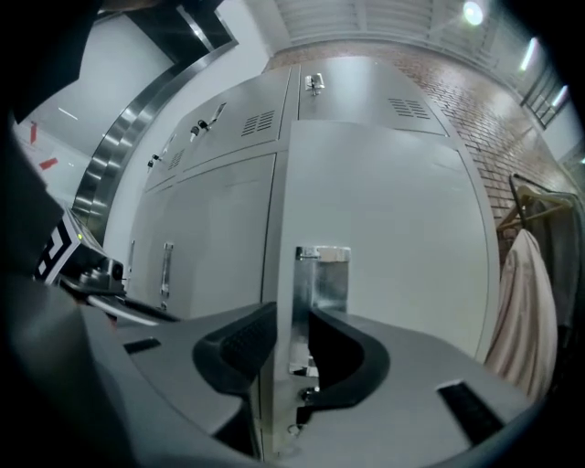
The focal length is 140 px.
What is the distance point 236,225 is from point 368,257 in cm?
16.6

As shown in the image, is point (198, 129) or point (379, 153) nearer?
point (379, 153)

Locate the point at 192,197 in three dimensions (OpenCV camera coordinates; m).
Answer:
(-0.194, -0.067, 0.230)

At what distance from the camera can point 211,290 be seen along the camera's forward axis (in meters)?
0.170

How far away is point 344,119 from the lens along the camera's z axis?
0.175 meters

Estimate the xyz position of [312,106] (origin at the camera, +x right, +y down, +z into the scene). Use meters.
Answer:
(0.037, -0.232, 0.201)

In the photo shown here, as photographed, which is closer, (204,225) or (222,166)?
(204,225)

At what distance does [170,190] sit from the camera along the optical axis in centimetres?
27.2

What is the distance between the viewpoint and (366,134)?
155 mm

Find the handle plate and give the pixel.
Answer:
(321, 282)

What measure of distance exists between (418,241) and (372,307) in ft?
0.275

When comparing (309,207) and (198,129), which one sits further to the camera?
(198,129)

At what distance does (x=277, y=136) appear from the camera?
202mm

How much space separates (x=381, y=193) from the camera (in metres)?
0.139

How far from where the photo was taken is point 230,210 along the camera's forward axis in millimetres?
190

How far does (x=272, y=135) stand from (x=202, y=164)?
16.6 centimetres

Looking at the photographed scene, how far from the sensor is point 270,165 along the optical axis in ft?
0.621

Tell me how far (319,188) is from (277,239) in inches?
2.90
